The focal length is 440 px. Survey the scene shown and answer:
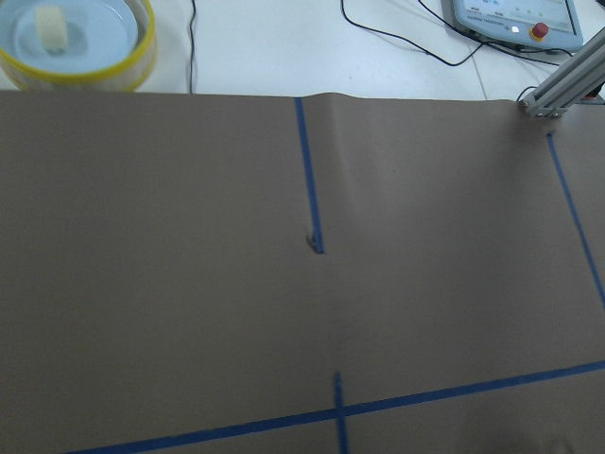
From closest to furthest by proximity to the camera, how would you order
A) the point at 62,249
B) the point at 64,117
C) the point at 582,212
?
the point at 62,249, the point at 64,117, the point at 582,212

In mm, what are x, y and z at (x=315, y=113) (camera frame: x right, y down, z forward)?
(17, -159, 602)

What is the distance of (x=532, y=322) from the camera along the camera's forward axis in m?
0.556

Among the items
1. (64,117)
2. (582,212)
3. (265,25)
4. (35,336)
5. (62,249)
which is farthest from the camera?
(265,25)

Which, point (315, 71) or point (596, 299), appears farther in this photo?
point (315, 71)

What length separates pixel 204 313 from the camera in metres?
0.476

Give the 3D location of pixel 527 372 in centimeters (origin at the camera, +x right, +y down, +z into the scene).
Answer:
(27.3, 17.4, 53.0)

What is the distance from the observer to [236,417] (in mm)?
447

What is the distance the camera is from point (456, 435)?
485mm

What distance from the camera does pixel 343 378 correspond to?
1.578 ft

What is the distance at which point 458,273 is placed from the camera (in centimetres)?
55.8

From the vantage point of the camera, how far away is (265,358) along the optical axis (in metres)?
0.472

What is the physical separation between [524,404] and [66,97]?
0.661m

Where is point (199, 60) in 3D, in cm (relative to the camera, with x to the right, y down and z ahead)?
(-15.5, -25.6, 66.5)

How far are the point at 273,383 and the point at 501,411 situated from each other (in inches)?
10.54

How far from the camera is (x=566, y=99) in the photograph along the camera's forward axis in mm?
646

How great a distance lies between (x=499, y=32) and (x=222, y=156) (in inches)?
22.89

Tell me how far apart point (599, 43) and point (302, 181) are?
1.384 ft

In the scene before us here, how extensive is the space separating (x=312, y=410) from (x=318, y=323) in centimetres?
9.0

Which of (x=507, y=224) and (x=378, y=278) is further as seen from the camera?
(x=507, y=224)

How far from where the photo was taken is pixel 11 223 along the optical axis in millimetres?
469

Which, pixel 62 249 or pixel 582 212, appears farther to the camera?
pixel 582 212

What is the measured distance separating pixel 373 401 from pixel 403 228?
0.214 m
